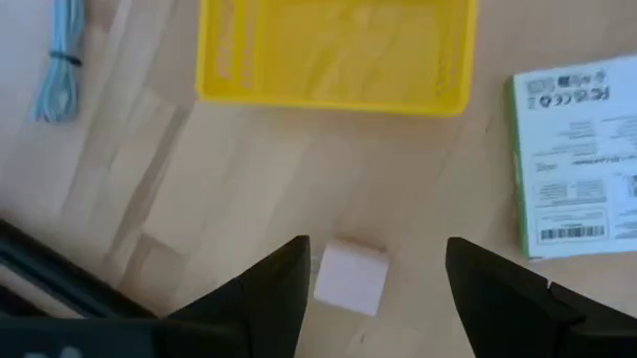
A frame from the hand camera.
Trimming the picture strip by strip from its bottom, does the small pink block at (351, 276) survive longer than the white labelled packet at (586, 152)?
no
To widen the gap between the small pink block at (351, 276) and the white labelled packet at (586, 152) by moving only the white labelled packet at (586, 152), should it be shoved right or left in the image?
right
One statement says the white labelled packet at (586, 152) is right of the image centre; another says it is left. Which should be rejected, the first or the second?
the second
